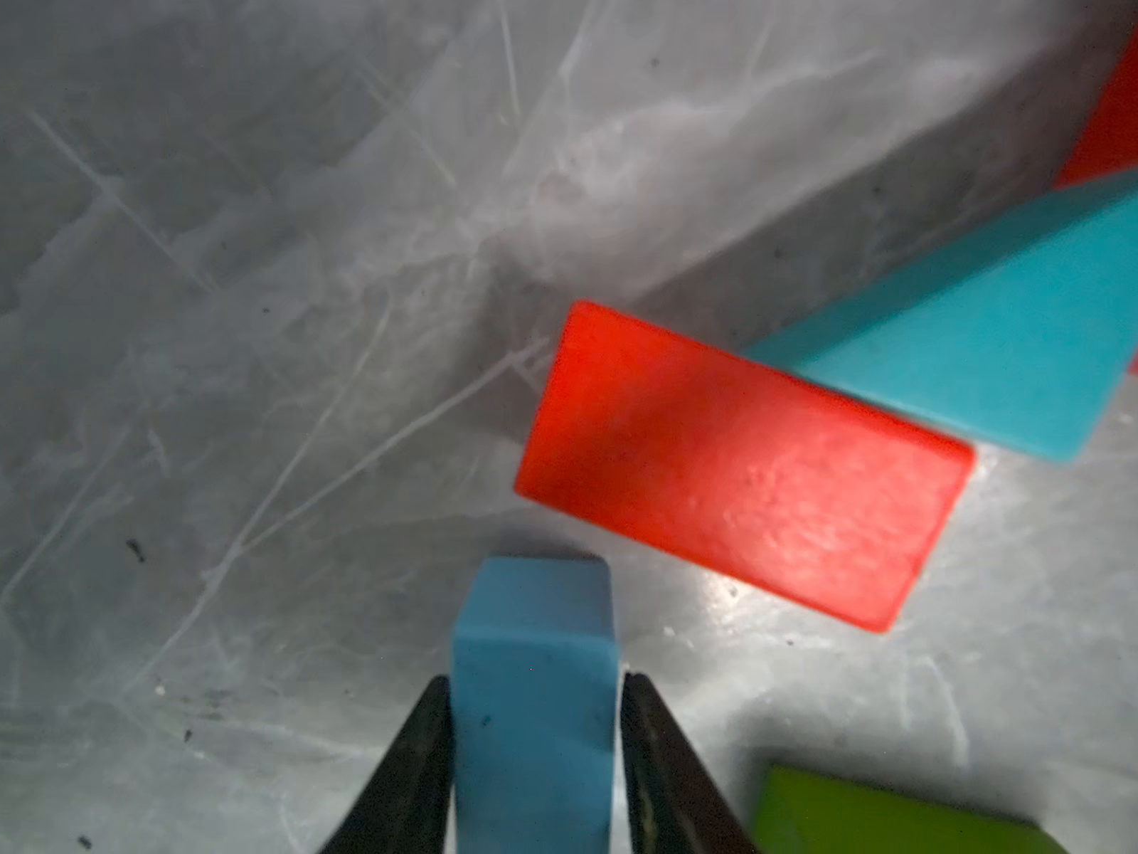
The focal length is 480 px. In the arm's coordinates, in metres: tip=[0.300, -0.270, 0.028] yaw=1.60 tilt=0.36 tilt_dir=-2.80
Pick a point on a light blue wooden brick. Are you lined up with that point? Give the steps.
Light blue wooden brick: pixel (532, 635)
Going straight down, the gripper lands at: (555, 697)
Gap right in the image: about -0.002 m
Gap up in the image: about 0.020 m
Image right, in the arm's axes = (cos(yaw), sin(yaw)) = (cos(1.60), sin(1.60)) = (-0.029, 1.000)
Image up, in the arm's axes = (-sin(yaw), cos(yaw)) = (-1.000, -0.029)
Move = gap right * image right + gap up * image up = -0.002 * (-0.029, 1.000) + 0.020 * (-1.000, -0.029) = (-0.020, -0.003) m
Target = tip + move = (0.300, -0.270) + (-0.020, -0.003) = (0.280, -0.273) m
Distance to move = sqrt((-0.020)^2 + (-0.003)^2) = 0.02022 m
Lined up (within 0.02 m)? 0.02022 >= 0.02, so no
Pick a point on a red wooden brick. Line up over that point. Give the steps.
Red wooden brick: pixel (742, 465)
Going straight down, the gripper lands at: (555, 697)
Gap right in the image: about 0.029 m
Gap up in the image: about 0.048 m
Image right, in the arm's axes = (cos(yaw), sin(yaw)) = (cos(1.60), sin(1.60)) = (-0.029, 1.000)
Image up, in the arm's axes = (-sin(yaw), cos(yaw)) = (-1.000, -0.029)
Move = gap right * image right + gap up * image up = 0.029 * (-0.029, 1.000) + 0.048 * (-1.000, -0.029) = (-0.049, 0.028) m
Target = tip + move = (0.300, -0.270) + (-0.049, 0.028) = (0.251, -0.242) m
Distance to move = sqrt((-0.049)^2 + 0.028^2) = 0.056 m
Lined up to begin with (within 0.02 m)? 0.056 >= 0.02, so no
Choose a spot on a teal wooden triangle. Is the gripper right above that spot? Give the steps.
Teal wooden triangle: pixel (980, 326)
Going straight down, the gripper lands at: (555, 697)
Gap right in the image: about 0.059 m
Gap up in the image: about 0.066 m
Image right, in the arm's axes = (cos(yaw), sin(yaw)) = (cos(1.60), sin(1.60)) = (-0.029, 1.000)
Image up, in the arm's axes = (-sin(yaw), cos(yaw)) = (-1.000, -0.029)
Move = gap right * image right + gap up * image up = 0.059 * (-0.029, 1.000) + 0.066 * (-1.000, -0.029) = (-0.068, 0.057) m
Target = tip + move = (0.300, -0.270) + (-0.068, 0.057) = (0.232, -0.213) m
Distance to move = sqrt((-0.068)^2 + 0.057^2) = 0.089 m
Lined up (within 0.02 m)? 0.089 >= 0.02, so no
